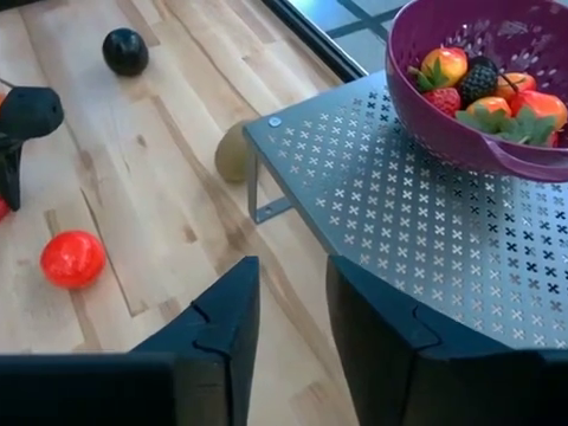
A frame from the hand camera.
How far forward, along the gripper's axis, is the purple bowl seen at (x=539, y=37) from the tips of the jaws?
I'd say 20.4 cm.
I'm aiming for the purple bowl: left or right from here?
From what I can see, right.
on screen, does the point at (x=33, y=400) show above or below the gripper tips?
The point at (x=33, y=400) appears below the gripper tips in the picture.
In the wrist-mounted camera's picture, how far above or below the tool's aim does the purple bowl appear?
You need 7.5 cm up.
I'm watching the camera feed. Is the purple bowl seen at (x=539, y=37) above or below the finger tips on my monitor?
The purple bowl seen at (x=539, y=37) appears above the finger tips in the picture.
